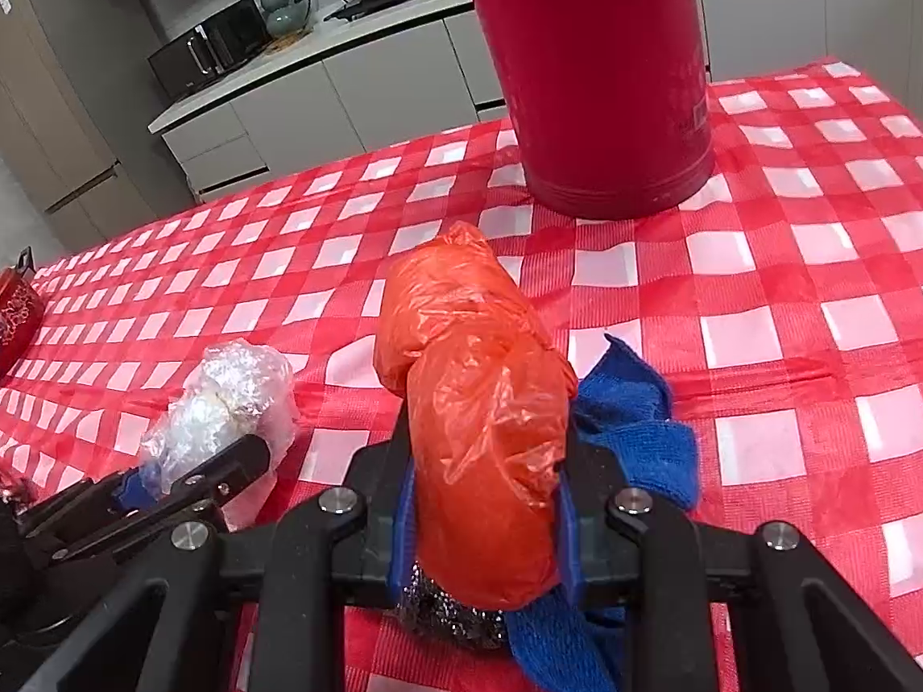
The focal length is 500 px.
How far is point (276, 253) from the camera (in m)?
0.385
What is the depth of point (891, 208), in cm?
21.5
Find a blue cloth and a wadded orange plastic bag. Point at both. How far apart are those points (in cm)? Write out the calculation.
Blue cloth: at (571, 652), depth: about 10.5 cm
Wadded orange plastic bag: at (464, 346), depth: about 10.6 cm
Gap in the image plane: about 9.2 cm
Depth gap = 10.6 - 10.5 = 0.1 cm
Total distance = sqrt(gap in the image plane^2 + depth gap^2) = sqrt(9.2^2 + 0.1^2) = 9.2 cm
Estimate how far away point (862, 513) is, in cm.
12.5
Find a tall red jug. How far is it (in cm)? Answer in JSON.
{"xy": [611, 30], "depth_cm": 21.3}
